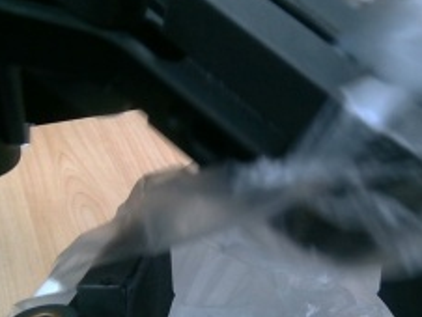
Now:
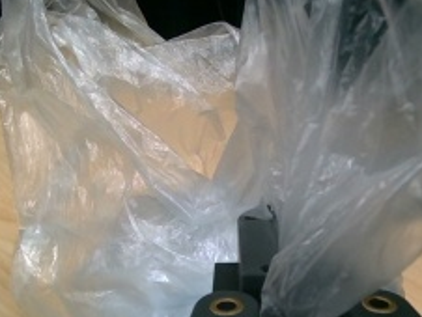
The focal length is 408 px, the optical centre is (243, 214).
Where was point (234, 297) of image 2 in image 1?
on the gripper
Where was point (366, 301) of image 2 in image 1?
on the gripper
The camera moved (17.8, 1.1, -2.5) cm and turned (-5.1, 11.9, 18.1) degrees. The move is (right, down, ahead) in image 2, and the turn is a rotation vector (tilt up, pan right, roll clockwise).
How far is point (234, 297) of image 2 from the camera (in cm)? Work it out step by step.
Match in image 1: it moves with the camera, so can't triangulate
Depth: about 7.6 cm
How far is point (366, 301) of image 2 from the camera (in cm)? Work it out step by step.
Match in image 1: it moves with the camera, so can't triangulate
Depth: about 7.6 cm
